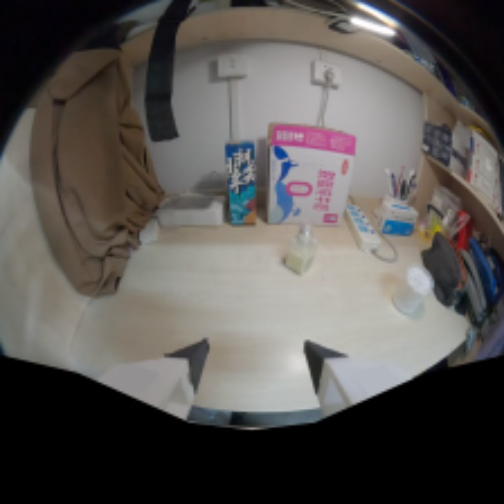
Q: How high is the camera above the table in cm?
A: ~30.7 centimetres.
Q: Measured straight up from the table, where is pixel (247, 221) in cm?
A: ~1.7 centimetres.
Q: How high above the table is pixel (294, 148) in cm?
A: ~22.3 centimetres.
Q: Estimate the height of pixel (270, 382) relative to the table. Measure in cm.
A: ~0.0 centimetres.
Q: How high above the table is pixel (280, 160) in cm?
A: ~19.1 centimetres.
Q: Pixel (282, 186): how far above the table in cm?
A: ~12.2 centimetres.
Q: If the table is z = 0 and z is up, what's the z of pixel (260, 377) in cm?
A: ~0.0 centimetres.
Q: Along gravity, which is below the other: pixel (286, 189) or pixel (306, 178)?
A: Pixel (286, 189).
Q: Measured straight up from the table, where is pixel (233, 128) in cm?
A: ~25.7 centimetres.
